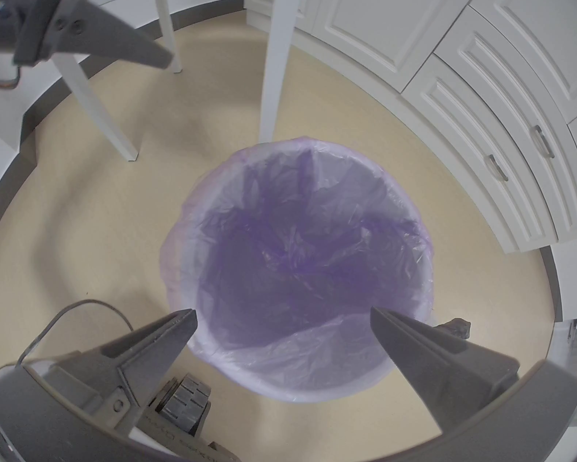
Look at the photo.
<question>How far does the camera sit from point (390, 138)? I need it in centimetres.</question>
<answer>About 53.2 centimetres from the camera.</answer>
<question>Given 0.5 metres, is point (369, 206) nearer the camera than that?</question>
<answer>yep</answer>
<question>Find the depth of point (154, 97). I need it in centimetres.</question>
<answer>The depth is 41.3 centimetres.</answer>
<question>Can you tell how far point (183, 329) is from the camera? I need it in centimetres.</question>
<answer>Roughly 7.6 centimetres from the viewpoint.</answer>
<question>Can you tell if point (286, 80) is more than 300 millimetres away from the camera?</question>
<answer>yep</answer>
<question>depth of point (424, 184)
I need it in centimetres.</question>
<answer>Its depth is about 51.2 centimetres.</answer>
